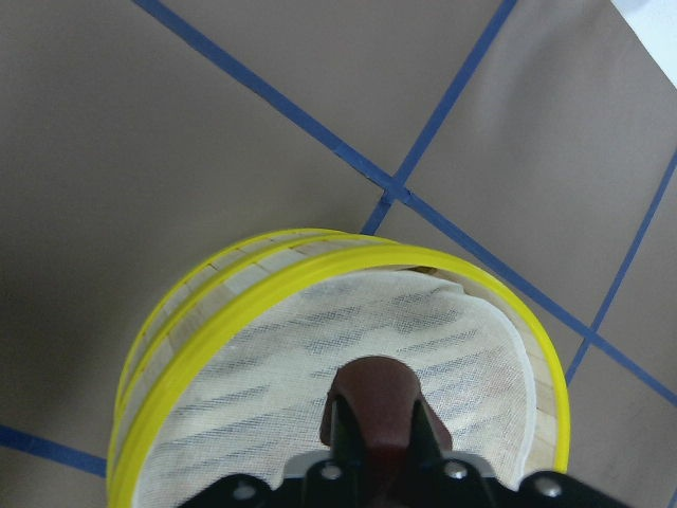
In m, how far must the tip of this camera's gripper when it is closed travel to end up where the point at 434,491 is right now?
0.05

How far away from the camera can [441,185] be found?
35.5cm

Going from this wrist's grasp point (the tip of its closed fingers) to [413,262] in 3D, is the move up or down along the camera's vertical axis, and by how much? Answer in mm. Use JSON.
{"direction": "up", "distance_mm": 54}

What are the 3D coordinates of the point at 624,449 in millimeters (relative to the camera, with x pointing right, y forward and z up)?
(276, 477, -192)

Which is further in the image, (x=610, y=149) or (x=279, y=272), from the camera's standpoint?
(x=610, y=149)

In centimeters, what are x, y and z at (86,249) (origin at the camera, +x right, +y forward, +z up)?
(-14.0, 26.6, 0.2)

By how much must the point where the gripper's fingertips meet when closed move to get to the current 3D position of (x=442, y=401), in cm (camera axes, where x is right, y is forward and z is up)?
(4.2, 10.6, -2.2)

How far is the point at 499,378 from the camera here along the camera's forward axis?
0.908 feet

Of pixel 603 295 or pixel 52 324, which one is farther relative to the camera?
pixel 603 295

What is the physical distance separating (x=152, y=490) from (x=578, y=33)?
426mm

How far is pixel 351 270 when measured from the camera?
0.20 meters

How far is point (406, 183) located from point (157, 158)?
164 millimetres

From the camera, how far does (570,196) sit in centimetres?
40.7

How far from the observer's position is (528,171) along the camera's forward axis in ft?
1.26

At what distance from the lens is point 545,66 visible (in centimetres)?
38.0

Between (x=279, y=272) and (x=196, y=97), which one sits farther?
(x=196, y=97)

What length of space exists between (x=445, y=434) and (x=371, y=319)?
0.295 feet

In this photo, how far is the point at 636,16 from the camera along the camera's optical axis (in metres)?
0.41

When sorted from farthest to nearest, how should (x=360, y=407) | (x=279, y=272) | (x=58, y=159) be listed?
1. (x=58, y=159)
2. (x=279, y=272)
3. (x=360, y=407)

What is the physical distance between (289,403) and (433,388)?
8.1cm

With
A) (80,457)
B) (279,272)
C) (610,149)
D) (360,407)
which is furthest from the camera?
(610,149)

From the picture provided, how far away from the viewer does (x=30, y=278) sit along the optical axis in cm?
25.7

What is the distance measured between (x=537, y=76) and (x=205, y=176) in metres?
0.27

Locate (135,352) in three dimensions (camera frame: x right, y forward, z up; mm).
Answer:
(-111, 262, -54)

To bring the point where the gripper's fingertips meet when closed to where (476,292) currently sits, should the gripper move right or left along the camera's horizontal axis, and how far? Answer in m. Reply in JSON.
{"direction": "right", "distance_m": 0.054}

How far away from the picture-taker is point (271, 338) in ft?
0.72

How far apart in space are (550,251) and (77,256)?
34.5cm
